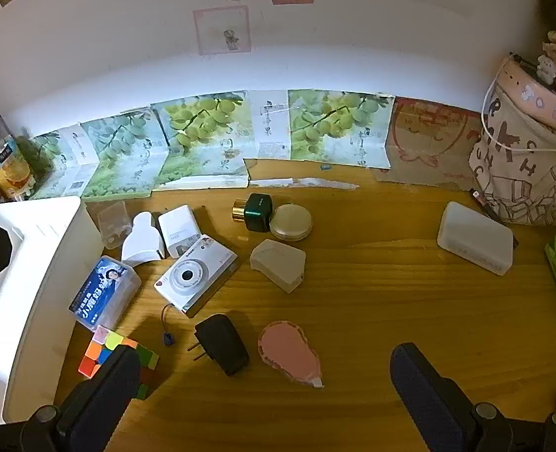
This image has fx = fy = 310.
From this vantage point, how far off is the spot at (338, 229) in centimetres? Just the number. 37.7
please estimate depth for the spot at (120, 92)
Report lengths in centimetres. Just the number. 40.4
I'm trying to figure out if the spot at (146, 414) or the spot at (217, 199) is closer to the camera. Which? spot at (146, 414)
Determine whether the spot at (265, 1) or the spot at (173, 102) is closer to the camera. spot at (265, 1)
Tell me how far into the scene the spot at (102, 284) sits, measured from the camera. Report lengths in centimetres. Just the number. 30.6
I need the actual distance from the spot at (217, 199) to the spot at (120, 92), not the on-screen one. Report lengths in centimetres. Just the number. 24.1
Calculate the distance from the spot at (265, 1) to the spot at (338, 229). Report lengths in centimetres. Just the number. 30.8
